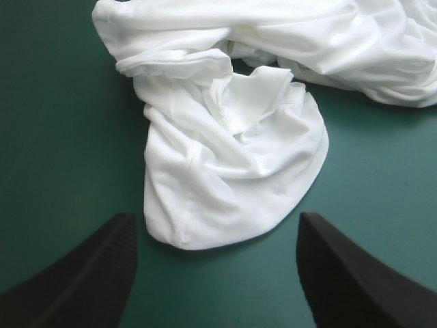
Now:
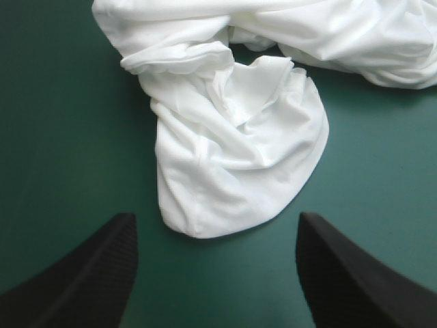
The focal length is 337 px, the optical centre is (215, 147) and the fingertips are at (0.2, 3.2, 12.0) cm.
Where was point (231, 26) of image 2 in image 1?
[230, 41]
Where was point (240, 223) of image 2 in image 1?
[232, 234]
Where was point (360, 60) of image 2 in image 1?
[360, 75]
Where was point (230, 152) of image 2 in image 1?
[225, 160]
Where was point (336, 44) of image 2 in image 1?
[336, 58]
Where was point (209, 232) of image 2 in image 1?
[197, 243]
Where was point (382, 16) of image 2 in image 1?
[382, 34]
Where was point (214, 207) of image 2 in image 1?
[204, 216]
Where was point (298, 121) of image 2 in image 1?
[297, 132]
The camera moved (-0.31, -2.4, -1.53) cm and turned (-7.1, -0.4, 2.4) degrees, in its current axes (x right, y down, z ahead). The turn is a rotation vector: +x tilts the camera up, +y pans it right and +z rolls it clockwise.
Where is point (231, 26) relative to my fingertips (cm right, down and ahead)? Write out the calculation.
In image 1: (230, 41)
Lens distortion: small
Corrected for the turn = (230, 41) rotated by (7.1, 0.4, -2.4) degrees = (228, -8)
Disparity in y = -8 - 26 = -34 px
Pixels from centre = -8 - 147 = -155 px
Depth = (focal length * move down - pixels from centre * move ahead) / disparity = (337 * (-2.4) - (-155) * (-1.53)) / (-34) = (-808.8 - 237.15) / (-34) = -1045.95 / (-34) = 30.8 cm
Right of the camera = (x - centre x) * depth / focal length = (231 - 215) * 30.8 / 337 = 1.5 cm
Down from the camera = (y - centre y) * depth / focal length = (26 - 147) * 30.8 / 337 = -11.1 cm
From the fingertips = (right, down, depth) - fingertips = (1.5, -11.1, 30.8) - (0.2, 3.2, 12.0) = (1.3, -14.3, 18.8) cm
Between the fingers? no
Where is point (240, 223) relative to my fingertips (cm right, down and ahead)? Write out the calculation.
In image 1: (232, 234)
Lens distortion: small
Corrected for the turn = (232, 234) rotated by (7.1, 0.4, -2.4) degrees = (237, 190)
Disparity in y = 190 - 223 = -33 px
Pixels from centre = 190 - 147 = 43 px
Depth = (focal length * move down - pixels from centre * move ahead) / disparity = (337 * (-2.4) - 43 * (-1.53)) / (-33) = (-808.8 - (-65.79)) / (-33) = -743.01 / (-33) = 22.5 cm
Right of the camera = (x - centre x) * depth / focal length = (240 - 215) * 22.5 / 337 = 1.7 cm
Down from the camera = (y - centre y) * depth / focal length = (223 - 147) * 22.5 / 337 = 5.1 cm
From the fingertips = (right, down, depth) - fingertips = (1.7, 5.1, 22.5) - (0.2, 3.2, 12.0) = (1.5, 1.9, 10.5) cm
Between the fingers? no
